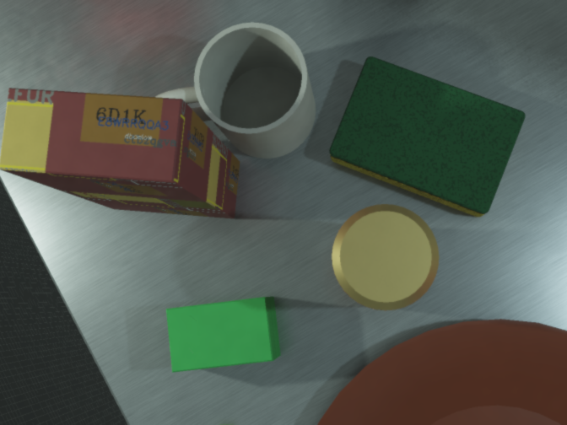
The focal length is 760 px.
Question: Range to the surface at 185,328, in mm?
Answer: From the viewpoint of this photo, the surface at 185,328 is 468 mm away.

Question: Range to the mug at pixel 253,89, in mm?
Answer: From the viewpoint of this photo, the mug at pixel 253,89 is 522 mm away.

Question: Range to the can at pixel 385,257, in mm?
Answer: From the viewpoint of this photo, the can at pixel 385,257 is 371 mm away.

Question: Range to the box at pixel 223,334, in mm?
Answer: From the viewpoint of this photo, the box at pixel 223,334 is 466 mm away.

Question: Range to the surface at 138,194, in mm?
Answer: From the viewpoint of this photo, the surface at 138,194 is 416 mm away.

